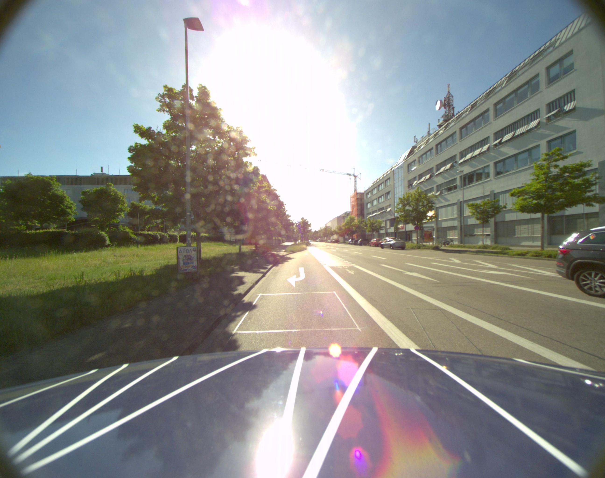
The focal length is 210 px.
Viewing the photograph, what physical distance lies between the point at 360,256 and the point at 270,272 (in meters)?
10.5

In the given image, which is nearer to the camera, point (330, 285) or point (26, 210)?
point (330, 285)

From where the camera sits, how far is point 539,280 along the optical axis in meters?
7.35

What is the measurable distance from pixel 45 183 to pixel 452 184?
54.2 m

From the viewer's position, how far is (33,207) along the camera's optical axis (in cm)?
2395

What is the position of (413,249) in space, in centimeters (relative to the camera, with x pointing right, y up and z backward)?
(1395, -102, -2702)

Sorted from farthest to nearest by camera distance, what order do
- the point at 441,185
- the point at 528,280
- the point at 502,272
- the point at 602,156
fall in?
the point at 441,185, the point at 602,156, the point at 502,272, the point at 528,280

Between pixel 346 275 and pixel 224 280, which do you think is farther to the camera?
pixel 346 275

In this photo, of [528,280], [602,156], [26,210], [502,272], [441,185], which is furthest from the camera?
[441,185]

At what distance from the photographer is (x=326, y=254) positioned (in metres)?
22.3

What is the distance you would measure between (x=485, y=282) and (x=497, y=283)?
1.14 feet

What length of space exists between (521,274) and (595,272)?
3937 millimetres

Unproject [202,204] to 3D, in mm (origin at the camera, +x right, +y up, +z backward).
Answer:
(-4500, 1635, -9496)

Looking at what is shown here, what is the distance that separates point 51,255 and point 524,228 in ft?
144

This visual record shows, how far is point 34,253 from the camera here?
62.9 ft

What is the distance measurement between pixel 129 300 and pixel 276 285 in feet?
14.1

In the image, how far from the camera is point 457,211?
105ft

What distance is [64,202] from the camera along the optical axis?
26090mm

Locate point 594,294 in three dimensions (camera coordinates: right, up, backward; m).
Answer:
(6.69, -1.23, -4.88)

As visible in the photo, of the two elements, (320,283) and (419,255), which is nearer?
(320,283)

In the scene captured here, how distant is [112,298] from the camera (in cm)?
481

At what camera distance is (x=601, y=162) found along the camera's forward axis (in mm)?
16664

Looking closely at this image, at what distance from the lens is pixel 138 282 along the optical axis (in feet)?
25.4
